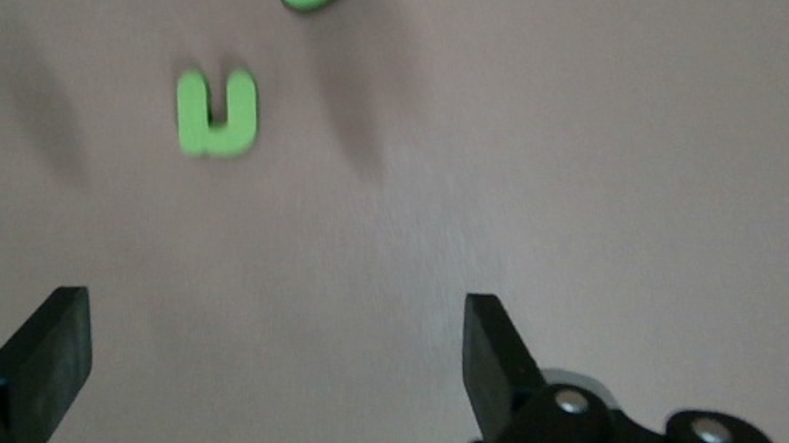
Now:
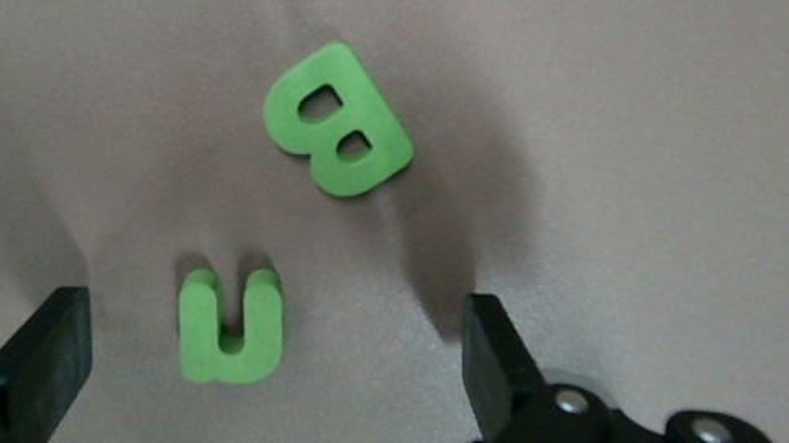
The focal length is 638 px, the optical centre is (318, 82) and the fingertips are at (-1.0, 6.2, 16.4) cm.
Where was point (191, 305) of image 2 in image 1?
[185, 92]
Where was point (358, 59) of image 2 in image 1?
out of view
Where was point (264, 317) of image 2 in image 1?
[243, 104]
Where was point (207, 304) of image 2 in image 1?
[198, 93]
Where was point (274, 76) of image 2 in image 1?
out of view
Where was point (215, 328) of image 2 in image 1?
[204, 112]
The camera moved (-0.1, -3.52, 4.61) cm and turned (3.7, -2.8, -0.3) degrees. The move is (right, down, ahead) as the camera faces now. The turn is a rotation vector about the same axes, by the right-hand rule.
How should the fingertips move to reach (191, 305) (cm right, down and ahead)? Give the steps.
Match in image 1: (185, 92)
Lens distortion: small
Corrected for the turn = (185, 92) rotated by (-3.7, 2.8, 0.3) degrees = (217, 132)
Shift in y = 132 − 305 = -173 px
Pixels from centre = 132 − 82 = 50 px
Depth = (focal length × move down − pixels from centre × move ahead) ÷ shift = (638 × (-3.52) − 50 × 4.61) ÷ (-173) = (-2245.76 − 230.5) ÷ (-173) = -2476.26 ÷ (-173) = 14.3 cm
Right of the camera = (x − centre x) × depth ÷ focal length = (191 − 318) × 14.3 ÷ 638 = -2.8 cm
Down from the camera = (y − centre y) × depth ÷ focal length = (305 − 82) × 14.3 ÷ 638 = 5.0 cm
Offset = (right, down, depth) − fingertips = (-2.8, 5.0, 14.3) − (-1.0, 6.2, 16.4) = (-1.8, -1.2, -2.1) cm
Is that point where the fingertips would close? maybe
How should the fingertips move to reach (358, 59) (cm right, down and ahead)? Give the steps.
Match in image 1: out of view, so can't triangulate
Estimated depth ≈ 14.4 cm
Right of the camera = (x − centre x) × depth ÷ focal length = (358 − 318) × 14.4 ÷ 638 = 0.9 cm
Down from the camera = (y − centre y) × depth ÷ focal length = (59 − 82) × 14.4 ÷ 638 = -0.5 cm
Offset = (right, down, depth) − fingertips = (0.9, -0.5, 14.4) − (-1.0, 6.2, 16.4) = (1.9, -6.7, -2.0) cm
Is that point where the fingertips would close? no
